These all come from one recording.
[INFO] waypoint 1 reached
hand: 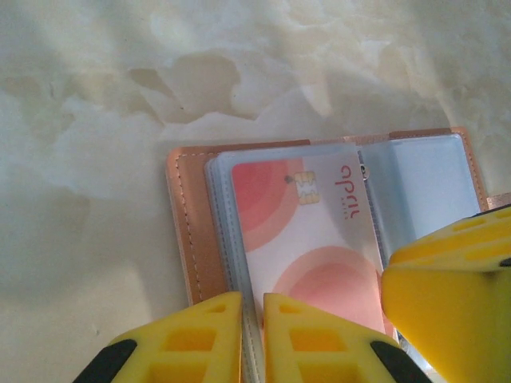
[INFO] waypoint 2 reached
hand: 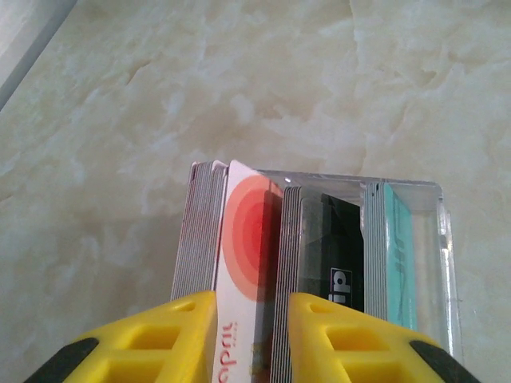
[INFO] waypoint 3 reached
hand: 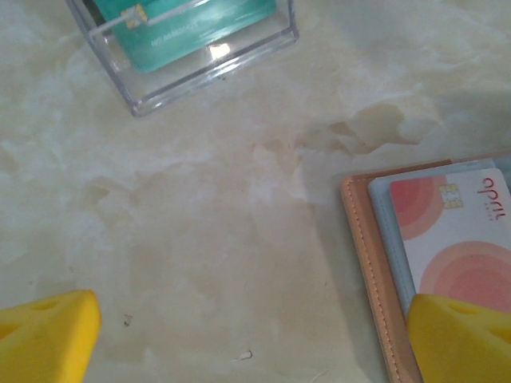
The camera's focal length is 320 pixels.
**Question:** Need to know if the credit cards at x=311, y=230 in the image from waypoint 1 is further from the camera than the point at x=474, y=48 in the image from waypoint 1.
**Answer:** no

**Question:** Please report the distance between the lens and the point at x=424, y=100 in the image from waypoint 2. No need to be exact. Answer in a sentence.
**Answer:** I'd say 20 centimetres.

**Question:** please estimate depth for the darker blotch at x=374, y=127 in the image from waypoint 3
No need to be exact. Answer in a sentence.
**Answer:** The depth is 17 centimetres.

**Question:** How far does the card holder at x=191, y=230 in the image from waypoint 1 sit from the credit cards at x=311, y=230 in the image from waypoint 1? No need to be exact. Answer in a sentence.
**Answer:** It comes to 4 centimetres.

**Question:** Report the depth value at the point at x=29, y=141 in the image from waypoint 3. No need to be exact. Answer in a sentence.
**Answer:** The camera is 18 centimetres from the point at x=29, y=141 in the image from waypoint 3.

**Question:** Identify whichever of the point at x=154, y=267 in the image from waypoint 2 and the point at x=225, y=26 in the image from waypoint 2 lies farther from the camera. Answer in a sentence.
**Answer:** The more distant is the point at x=225, y=26 in the image from waypoint 2.

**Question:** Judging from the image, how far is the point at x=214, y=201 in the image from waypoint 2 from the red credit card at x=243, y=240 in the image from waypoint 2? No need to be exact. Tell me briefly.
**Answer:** Roughly 2 centimetres.

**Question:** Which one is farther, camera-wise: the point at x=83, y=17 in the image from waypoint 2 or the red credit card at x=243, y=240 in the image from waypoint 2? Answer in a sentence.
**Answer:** The point at x=83, y=17 in the image from waypoint 2 is further away.

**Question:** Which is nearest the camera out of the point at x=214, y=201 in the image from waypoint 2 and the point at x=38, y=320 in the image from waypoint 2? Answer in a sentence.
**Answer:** Pretty sure it's the point at x=214, y=201 in the image from waypoint 2.

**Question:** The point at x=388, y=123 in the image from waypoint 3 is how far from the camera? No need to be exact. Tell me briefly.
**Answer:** 17 centimetres.

